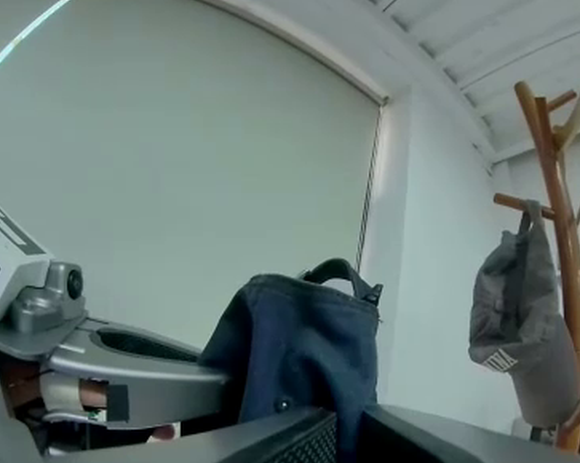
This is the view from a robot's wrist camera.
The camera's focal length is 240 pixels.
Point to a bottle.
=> No bottle in view, so I can't say.
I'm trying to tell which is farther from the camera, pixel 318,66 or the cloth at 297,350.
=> Pixel 318,66
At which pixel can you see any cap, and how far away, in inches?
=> 523,316, 7.3 inches
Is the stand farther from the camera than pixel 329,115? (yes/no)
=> No
